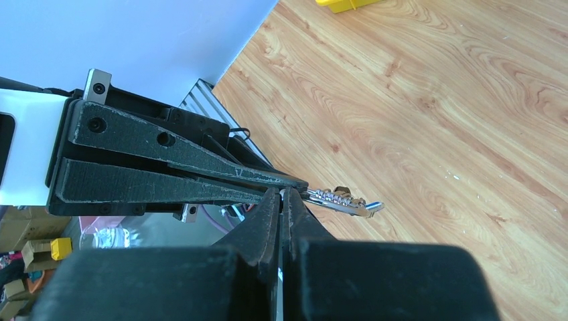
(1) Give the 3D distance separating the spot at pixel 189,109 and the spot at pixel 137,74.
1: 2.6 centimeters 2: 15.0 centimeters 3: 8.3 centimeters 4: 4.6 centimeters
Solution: 2
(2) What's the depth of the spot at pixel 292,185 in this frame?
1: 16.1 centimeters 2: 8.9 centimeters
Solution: 1
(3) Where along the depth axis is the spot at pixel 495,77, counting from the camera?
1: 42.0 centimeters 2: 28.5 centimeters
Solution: 1
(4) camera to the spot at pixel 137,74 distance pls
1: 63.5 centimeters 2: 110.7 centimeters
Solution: 1
